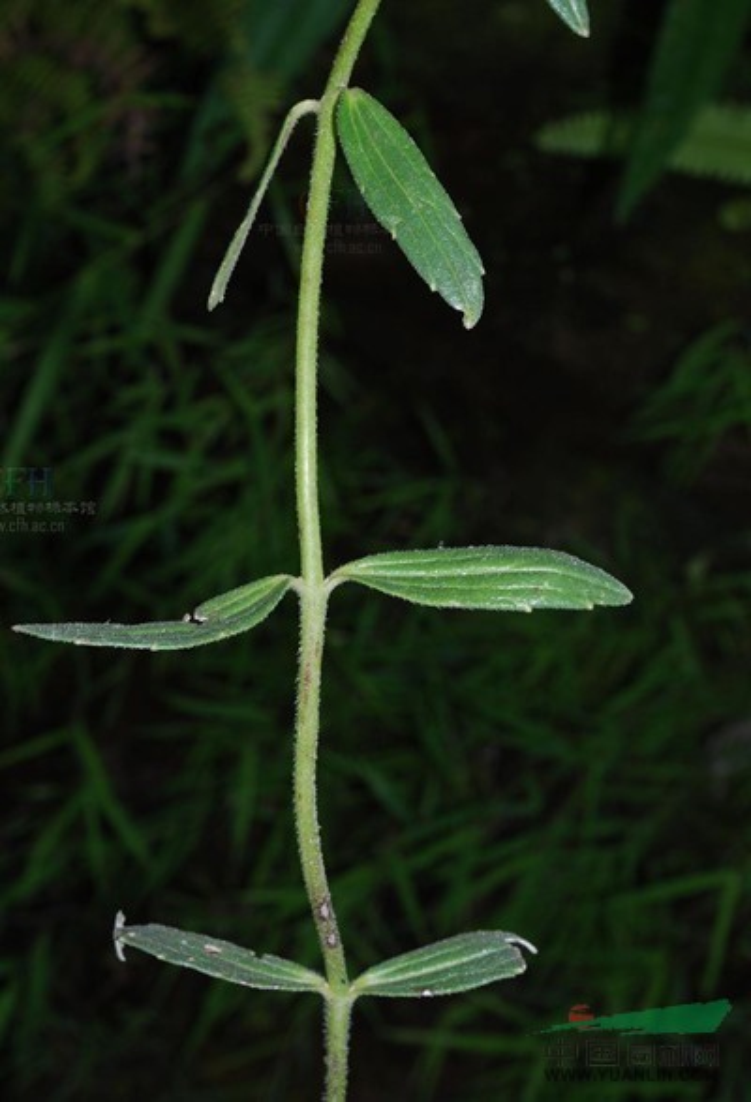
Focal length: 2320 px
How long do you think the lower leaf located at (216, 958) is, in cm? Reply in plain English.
Approximately 3.0 cm.
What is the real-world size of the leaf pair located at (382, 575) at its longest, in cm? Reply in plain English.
I'd guess 8.2 cm.
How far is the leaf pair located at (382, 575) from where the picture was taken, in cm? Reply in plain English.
The depth is 31.5 cm.
